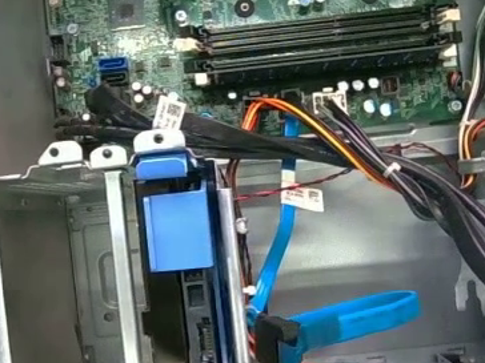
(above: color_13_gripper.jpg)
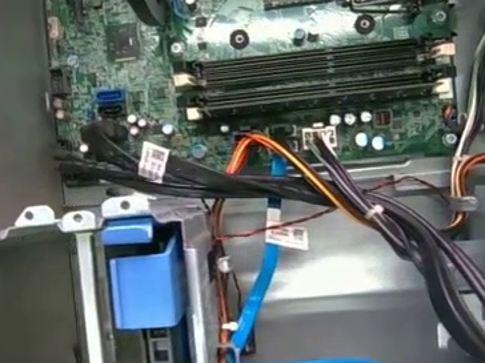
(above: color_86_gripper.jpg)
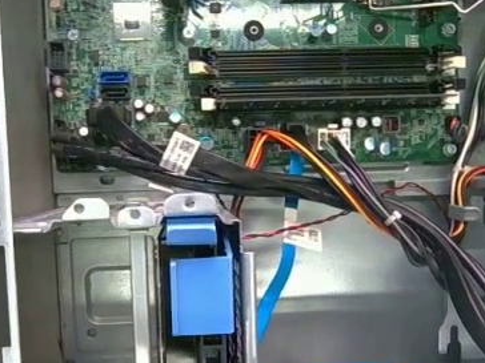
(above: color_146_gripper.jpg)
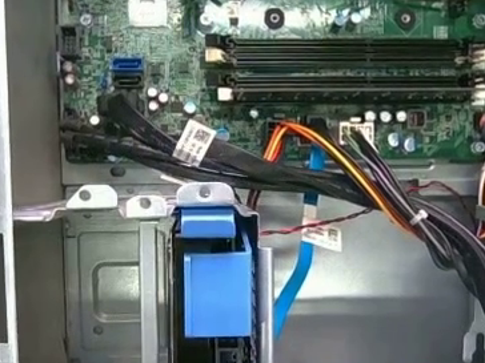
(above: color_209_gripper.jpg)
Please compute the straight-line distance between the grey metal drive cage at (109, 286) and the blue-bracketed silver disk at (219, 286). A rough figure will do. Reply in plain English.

It's about 17 centimeters.

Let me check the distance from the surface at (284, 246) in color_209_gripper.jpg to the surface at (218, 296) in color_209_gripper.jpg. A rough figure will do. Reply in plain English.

roughly 17 centimeters

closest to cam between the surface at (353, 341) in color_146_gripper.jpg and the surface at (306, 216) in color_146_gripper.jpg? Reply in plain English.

The surface at (306, 216) in color_146_gripper.jpg is closest.

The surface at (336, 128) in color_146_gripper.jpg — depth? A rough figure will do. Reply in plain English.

30 centimeters from the camera.

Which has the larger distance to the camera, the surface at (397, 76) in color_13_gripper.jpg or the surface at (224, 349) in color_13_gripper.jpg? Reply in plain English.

The surface at (397, 76) in color_13_gripper.jpg sits farther back.

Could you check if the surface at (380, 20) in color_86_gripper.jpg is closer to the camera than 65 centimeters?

Yes.

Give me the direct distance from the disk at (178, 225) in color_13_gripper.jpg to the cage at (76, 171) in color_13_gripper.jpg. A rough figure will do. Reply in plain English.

5 centimeters or so.

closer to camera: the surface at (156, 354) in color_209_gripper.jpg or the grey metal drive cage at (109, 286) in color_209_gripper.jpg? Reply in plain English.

The surface at (156, 354) in color_209_gripper.jpg is closer.

